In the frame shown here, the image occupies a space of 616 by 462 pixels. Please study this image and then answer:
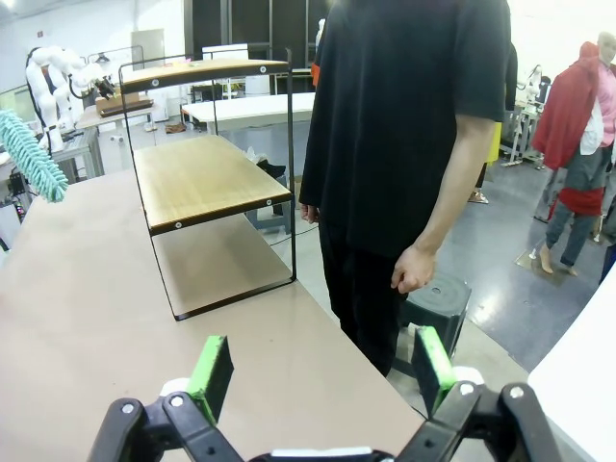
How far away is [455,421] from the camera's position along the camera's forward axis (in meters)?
0.082

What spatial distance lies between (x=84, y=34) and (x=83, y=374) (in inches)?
264.04

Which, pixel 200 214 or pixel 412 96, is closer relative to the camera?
pixel 200 214

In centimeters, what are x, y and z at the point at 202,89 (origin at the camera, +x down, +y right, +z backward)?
(-242.7, -169.5, -504.6)

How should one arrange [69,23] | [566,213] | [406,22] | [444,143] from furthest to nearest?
[69,23] → [566,213] → [444,143] → [406,22]

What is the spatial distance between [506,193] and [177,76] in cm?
335.4

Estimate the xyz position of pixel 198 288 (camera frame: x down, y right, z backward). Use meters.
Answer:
(0.080, -0.183, -0.559)

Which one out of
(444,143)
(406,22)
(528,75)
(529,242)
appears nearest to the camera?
(406,22)

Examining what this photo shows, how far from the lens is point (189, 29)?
583.6cm

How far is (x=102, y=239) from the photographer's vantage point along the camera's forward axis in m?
0.687

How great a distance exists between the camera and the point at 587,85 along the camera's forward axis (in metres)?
1.308

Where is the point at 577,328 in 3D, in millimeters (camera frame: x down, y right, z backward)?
(150, 460, -449)

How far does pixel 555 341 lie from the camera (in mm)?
1394

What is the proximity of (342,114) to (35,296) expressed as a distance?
2.303 ft

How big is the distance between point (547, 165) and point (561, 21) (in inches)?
150.51

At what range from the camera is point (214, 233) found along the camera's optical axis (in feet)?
2.338

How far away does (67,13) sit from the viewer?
3.998 m

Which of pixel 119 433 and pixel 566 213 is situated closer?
pixel 119 433

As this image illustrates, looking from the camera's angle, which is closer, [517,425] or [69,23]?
[517,425]

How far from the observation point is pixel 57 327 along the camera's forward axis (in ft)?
1.486

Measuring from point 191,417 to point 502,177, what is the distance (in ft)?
12.964

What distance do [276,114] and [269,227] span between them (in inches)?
34.54

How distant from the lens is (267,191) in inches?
19.67
